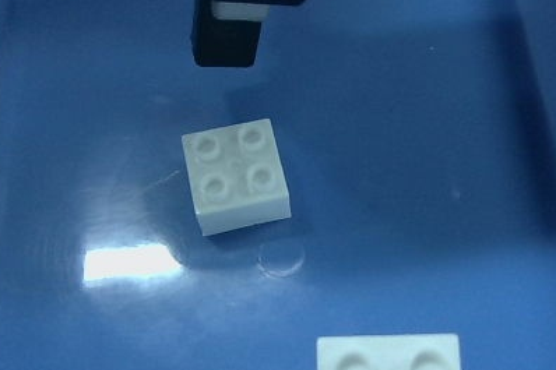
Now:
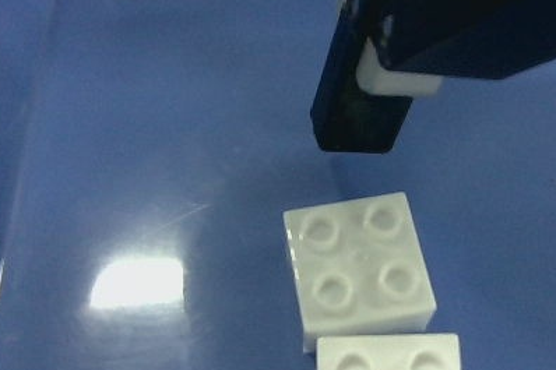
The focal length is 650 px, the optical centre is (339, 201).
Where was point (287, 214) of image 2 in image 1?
[184, 137]
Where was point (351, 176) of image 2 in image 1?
[241, 111]
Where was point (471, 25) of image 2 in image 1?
moved
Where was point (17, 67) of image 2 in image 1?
out of view
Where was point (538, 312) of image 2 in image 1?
[373, 201]
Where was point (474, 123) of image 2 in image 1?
[335, 68]
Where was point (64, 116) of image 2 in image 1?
[24, 74]
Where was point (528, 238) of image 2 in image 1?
[370, 150]
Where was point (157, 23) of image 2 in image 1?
out of view
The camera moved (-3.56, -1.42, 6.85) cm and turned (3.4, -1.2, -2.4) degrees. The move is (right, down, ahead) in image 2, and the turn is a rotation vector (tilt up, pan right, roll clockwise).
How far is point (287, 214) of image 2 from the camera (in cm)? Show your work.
Match in image 1: (184, 137)
Lens distortion: small
Without the rotation = (184, 137) rotated by (-3.4, 1.2, 2.4) degrees = (201, 170)
Shift in x = 201 - 287 = -86 px
Pixels from centre = 201 - 339 = -138 px
Depth = (focal length * move right - pixels from centre * move ahead) / shift = (650 * (-3.56) - (-138) * 6.85) / (-86) = (-2314 - (-945.3)) / (-86) = -1368.7 / (-86) = 15.9 cm
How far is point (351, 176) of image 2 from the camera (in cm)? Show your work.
Match in image 1: (241, 111)
Lens distortion: small
Without the rotation = (241, 111) rotated by (-3.4, 1.2, 2.4) degrees = (258, 147)
Shift in x = 258 - 351 = -93 px
Pixels from centre = 258 - 339 = -81 px
Depth = (focal length * move right - pixels from centre * move ahead) / shift = (650 * (-3.56) - (-81) * 6.85) / (-93) = (-2314 - (-554.85)) / (-93) = -1759.15 / (-93) = 18.9 cm
